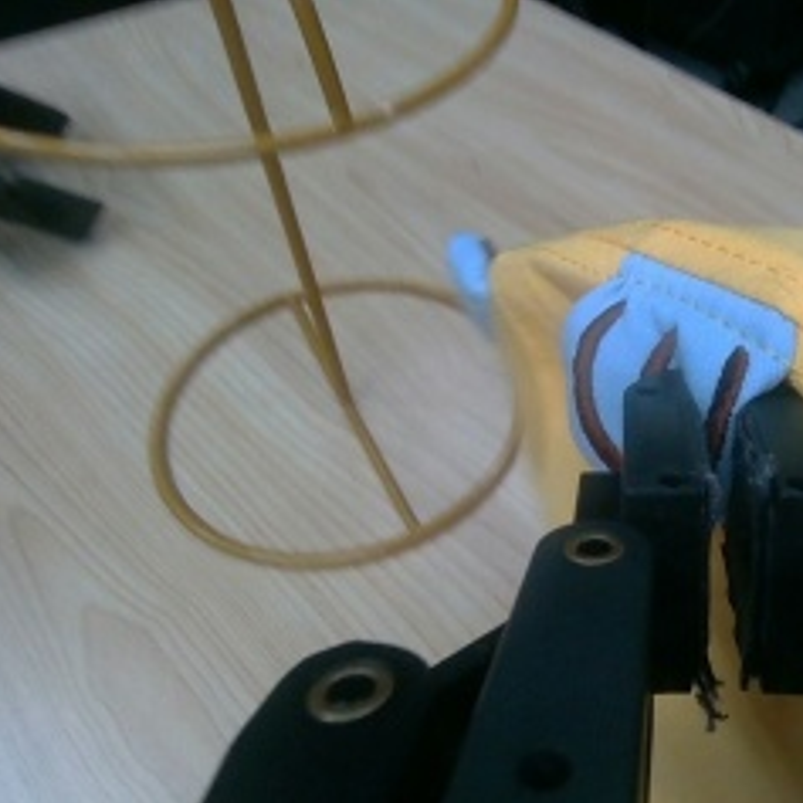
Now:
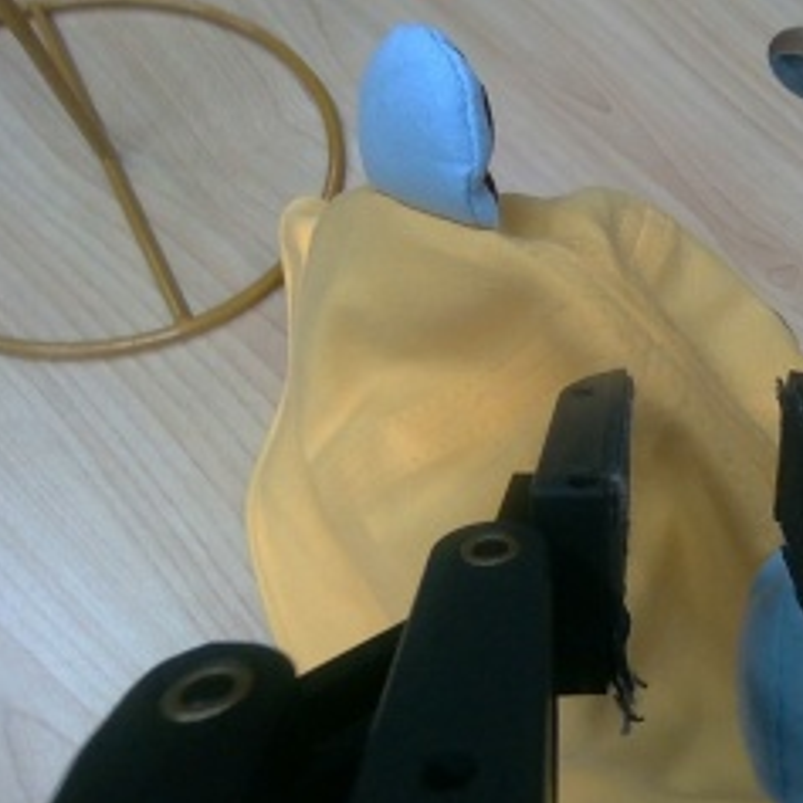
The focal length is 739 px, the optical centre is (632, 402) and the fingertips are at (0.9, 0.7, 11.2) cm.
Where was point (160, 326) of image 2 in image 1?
[395, 534]
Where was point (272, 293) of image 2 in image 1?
[483, 500]
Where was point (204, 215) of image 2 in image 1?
[423, 442]
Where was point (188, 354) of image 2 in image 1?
[420, 558]
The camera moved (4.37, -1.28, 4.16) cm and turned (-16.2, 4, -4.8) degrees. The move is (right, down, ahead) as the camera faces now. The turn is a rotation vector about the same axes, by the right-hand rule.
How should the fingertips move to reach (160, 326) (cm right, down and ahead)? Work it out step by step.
Same point in image 1: (395, 534)
Lens distortion: small
Corrected for the turn = (395, 534) rotated by (16.2, -4, 4.8) degrees = (337, 301)
Shift in x = 337 − 160 = 177 px
Pixels from centre = 337 − 632 = -295 px
Depth = (focal length × move right − pixels from centre × move ahead) / shift = (739 × 4.37 − (-295) × 4.16) / 177 = (3229.43 − (-1227.2)) / 177 = 4456.63 / 177 = 25.2 cm
Right of the camera = (x − centre x) × depth / focal length = (160 − 632) × 25.2 / 739 = -16.1 cm
Down from the camera = (y − centre y) × depth / focal length = (326 − 402) × 25.2 / 739 = -2.6 cm
Offset = (right, down, depth) − fingertips = (-16.1, -2.6, 25.2) − (0.9, 0.7, 11.2) = (-17.0, -3.3, 14.0) cm
If I closed now, would that point be between the fingertips? no
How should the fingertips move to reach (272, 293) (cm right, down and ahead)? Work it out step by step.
Same point in image 1: (483, 500)
Lens distortion: small
Corrected for the turn = (483, 500) rotated by (16.2, -4, 4.8) degrees = (428, 274)
Shift in x = 428 − 272 = 156 px
Pixels from centre = 428 − 632 = -204 px
Depth = (focal length × move right − pixels from centre × move ahead) / shift = (739 × 4.37 − (-204) × 4.16) / 156 = (3229.43 − (-848.64)) / 156 = 4078.07 / 156 = 26.1 cm
Right of the camera = (x − centre x) × depth / focal length = (272 − 632) × 26.1 / 739 = -12.7 cm
Down from the camera = (y − centre y) × depth / focal length = (293 − 402) × 26.1 / 739 = -3.8 cm
Offset = (right, down, depth) − fingertips = (-12.7, -3.8, 26.1) − (0.9, 0.7, 11.2) = (-13.6, -4.5, 14.9) cm
If I closed now, would that point be between the fingertips? no
